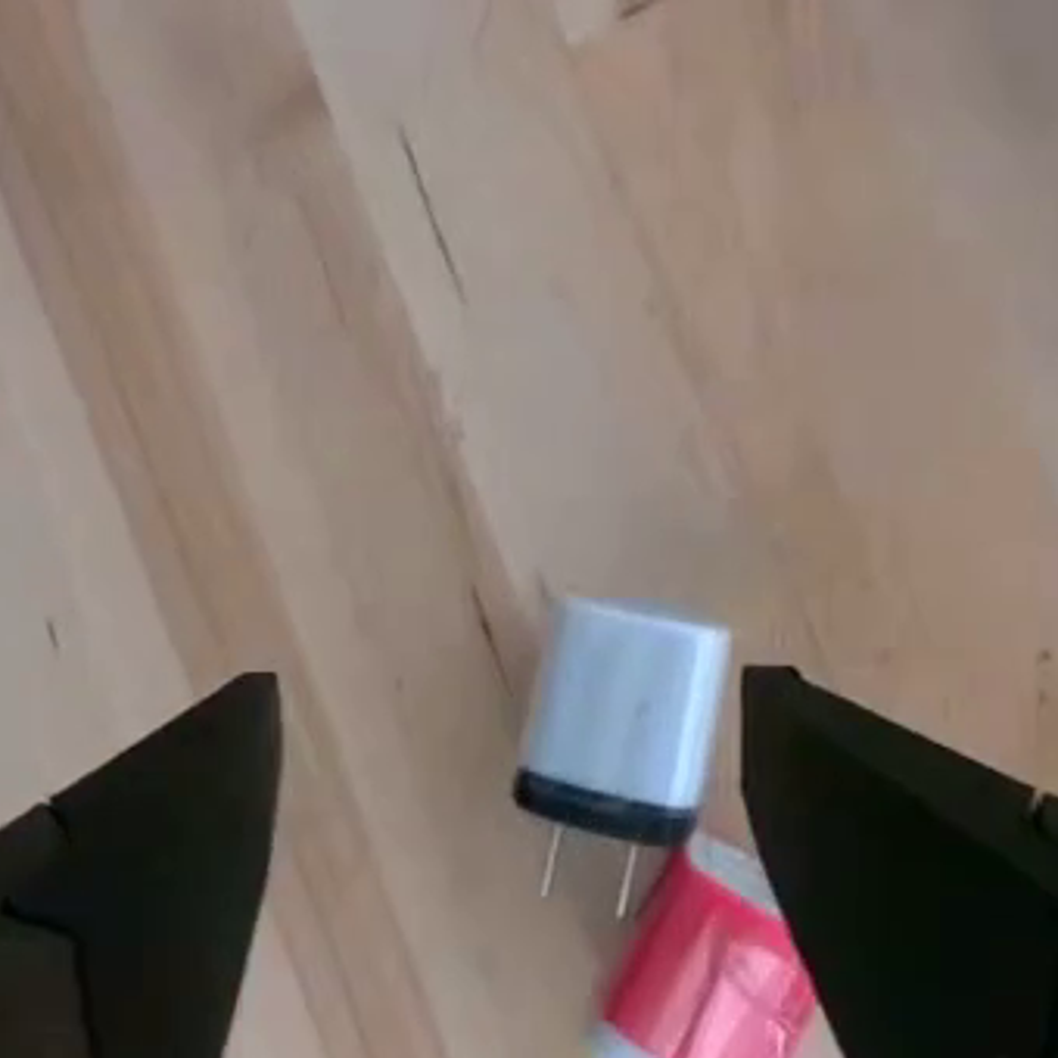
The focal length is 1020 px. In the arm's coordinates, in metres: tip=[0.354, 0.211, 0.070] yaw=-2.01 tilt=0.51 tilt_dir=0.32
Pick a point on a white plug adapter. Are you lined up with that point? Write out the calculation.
White plug adapter: pixel (623, 723)
Where the gripper would land: (630, 669)
Gap right in the picture: about -0.001 m
Gap up in the picture: about -0.008 m
Picture right, in the arm's axes = (cos(yaw), sin(yaw)) = (cos(-2.01), sin(-2.01)) = (-0.425, -0.905)
Picture up, in the arm's axes = (-sin(yaw), cos(yaw)) = (0.905, -0.425)
Move = gap right * picture right + gap up * picture up = -0.001 * (-0.425, -0.905) + (-0.008) * (0.905, -0.425) = (-0.007, 0.004) m
Target = tip + move = (0.354, 0.211) + (-0.007, 0.004) = (0.347, 0.215) m
Length of the move = sqrt((-0.007)^2 + 0.004^2) = 0.008 m
Lined up (within 0.02 m)? 0.008 < 0.02, so yes
